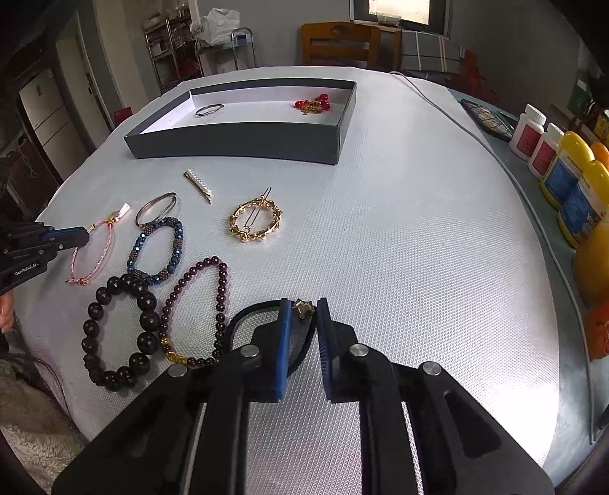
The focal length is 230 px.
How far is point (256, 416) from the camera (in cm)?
9.8
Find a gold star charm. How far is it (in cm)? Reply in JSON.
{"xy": [303, 307], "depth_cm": 13.1}
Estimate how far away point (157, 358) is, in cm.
11.6
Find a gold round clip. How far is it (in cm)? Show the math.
Pixel: (255, 223)
Opposite edges: (232, 234), (278, 206)
Size in the image = sqrt((278 - 232)^2 + (234 - 206)^2) = 54 px
Actual size: about 4.0 cm
Depth = focal length * actual size / size in the image = 230 * 4.0 / 54 = 17.0 cm
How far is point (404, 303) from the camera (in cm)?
13.1
